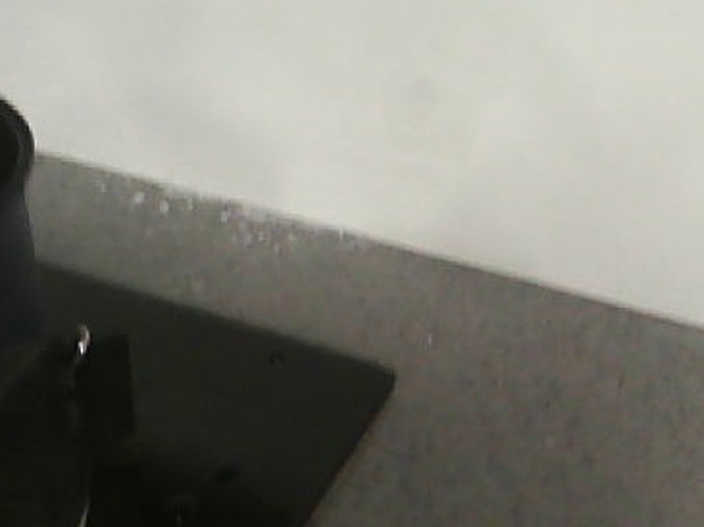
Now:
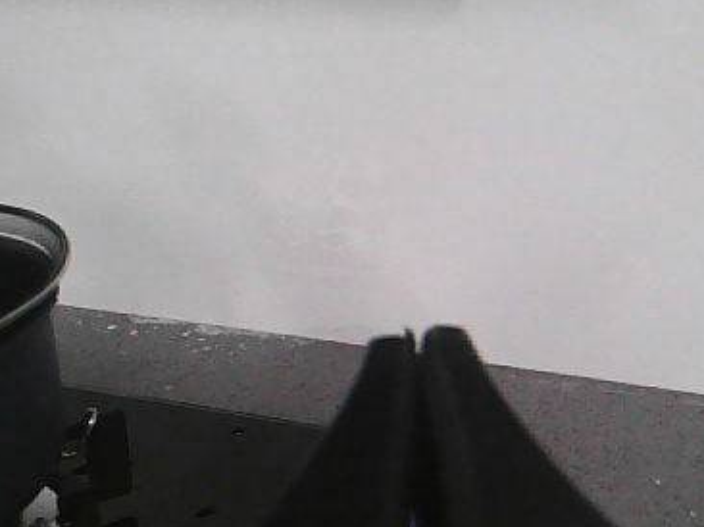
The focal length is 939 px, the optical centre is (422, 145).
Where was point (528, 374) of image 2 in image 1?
[648, 315]
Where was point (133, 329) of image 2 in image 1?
[164, 204]
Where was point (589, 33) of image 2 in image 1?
out of view
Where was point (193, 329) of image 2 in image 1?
[234, 211]
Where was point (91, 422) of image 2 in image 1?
[81, 346]
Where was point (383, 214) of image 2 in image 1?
[481, 96]
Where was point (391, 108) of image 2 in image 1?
out of view
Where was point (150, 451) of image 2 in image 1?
[167, 370]
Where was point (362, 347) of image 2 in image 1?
[438, 256]
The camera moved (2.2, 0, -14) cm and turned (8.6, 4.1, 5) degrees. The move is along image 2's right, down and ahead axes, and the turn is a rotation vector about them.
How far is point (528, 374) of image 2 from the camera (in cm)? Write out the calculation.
Match in image 1: (648, 315)
Lens distortion: small
Corrected for the turn = (648, 315) rotated by (-8.6, -4.1, -5) degrees = (606, 444)
Parallax in x = 606 - 528 = 78 px
Pixels from centre = 606 - 422 = 184 px
Depth = (focal length · move right - pixels from centre · move ahead) / parallax = (939 · 2.2 - 184 · (-14)) / 78 = (2065.8 - (-2576)) / 78 = 4641.8 / 78 = 59.5 cm
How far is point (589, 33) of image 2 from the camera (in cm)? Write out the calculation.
Match in image 1: out of view, so can't triangulate
Estimated depth ≈ 52.4 cm
